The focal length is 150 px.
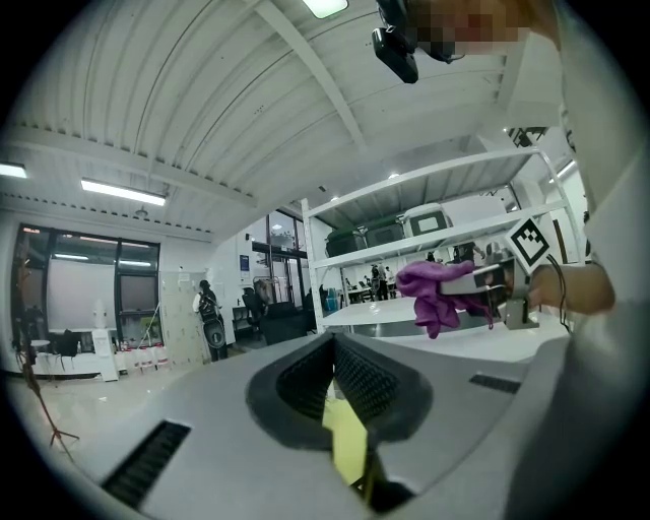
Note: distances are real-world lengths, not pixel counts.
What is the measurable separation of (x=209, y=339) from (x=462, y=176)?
12.373 feet

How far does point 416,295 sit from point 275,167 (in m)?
2.286

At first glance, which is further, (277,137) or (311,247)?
(277,137)

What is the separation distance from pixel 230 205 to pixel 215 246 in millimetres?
1554

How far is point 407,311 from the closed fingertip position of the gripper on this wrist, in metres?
0.932

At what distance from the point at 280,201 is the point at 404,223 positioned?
6.392ft

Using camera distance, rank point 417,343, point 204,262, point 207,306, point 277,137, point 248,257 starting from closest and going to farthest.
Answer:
point 417,343 → point 277,137 → point 207,306 → point 204,262 → point 248,257

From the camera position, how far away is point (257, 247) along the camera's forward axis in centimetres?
476.4

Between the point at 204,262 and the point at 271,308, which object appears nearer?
the point at 271,308

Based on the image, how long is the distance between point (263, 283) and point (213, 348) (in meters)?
2.547

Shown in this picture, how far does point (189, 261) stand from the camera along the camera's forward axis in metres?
2.714

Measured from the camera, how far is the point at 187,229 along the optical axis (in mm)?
2736

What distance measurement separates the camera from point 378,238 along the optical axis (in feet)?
3.629

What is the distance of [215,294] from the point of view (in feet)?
10.051

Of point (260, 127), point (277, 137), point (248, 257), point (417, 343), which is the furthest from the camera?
point (248, 257)

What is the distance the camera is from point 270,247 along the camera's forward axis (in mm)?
5329

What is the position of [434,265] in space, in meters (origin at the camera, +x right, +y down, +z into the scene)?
(0.169, 0.011, 0.217)

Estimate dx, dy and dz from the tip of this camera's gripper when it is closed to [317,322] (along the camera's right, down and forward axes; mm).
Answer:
(-90, 422, 985)

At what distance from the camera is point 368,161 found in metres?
1.693

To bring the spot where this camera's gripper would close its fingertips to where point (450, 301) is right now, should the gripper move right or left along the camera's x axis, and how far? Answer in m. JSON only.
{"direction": "right", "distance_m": 0.196}

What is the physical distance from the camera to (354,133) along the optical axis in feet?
4.389

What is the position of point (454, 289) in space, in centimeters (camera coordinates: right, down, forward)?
(19.4, 4.8, 19.5)

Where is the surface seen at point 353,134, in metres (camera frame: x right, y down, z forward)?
(0.269, -1.312, 1.345)

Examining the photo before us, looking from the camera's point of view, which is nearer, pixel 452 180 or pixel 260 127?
pixel 452 180

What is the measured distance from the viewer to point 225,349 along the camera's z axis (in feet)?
7.432

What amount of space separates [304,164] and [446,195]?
5.835 ft

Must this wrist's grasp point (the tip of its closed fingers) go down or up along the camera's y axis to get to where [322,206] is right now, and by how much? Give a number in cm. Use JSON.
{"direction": "up", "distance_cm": 46.6}
